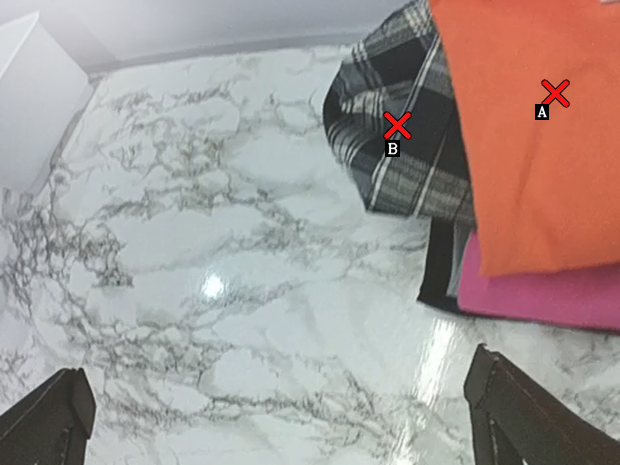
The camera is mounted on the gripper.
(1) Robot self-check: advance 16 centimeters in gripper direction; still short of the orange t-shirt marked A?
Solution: Nope.
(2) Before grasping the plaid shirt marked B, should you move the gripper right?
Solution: Yep.
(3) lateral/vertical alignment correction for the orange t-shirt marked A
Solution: Right by 14.7 centimeters, up by 4.5 centimeters.
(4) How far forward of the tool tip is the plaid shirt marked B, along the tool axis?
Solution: Approx. 17.8 centimeters.
